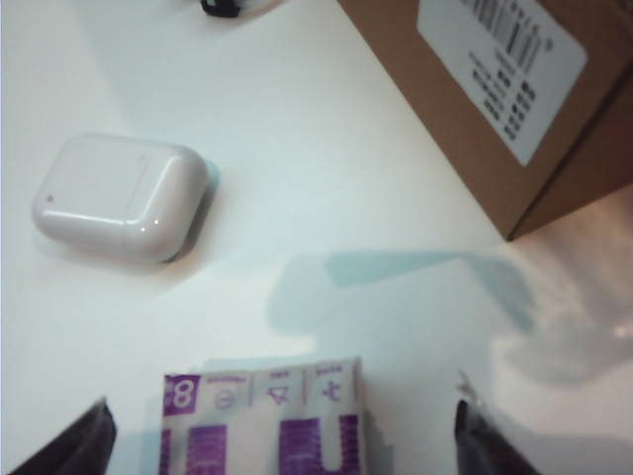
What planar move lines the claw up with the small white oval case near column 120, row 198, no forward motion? 58 millimeters to the left, then 20 millimeters up
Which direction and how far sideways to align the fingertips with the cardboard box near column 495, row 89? 53 millimeters to the right
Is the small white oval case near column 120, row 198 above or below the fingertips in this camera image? above
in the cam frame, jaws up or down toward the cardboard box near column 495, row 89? up
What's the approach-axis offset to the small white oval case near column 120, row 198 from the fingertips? 68 millimeters
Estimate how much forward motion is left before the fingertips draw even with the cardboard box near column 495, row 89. 57 millimeters
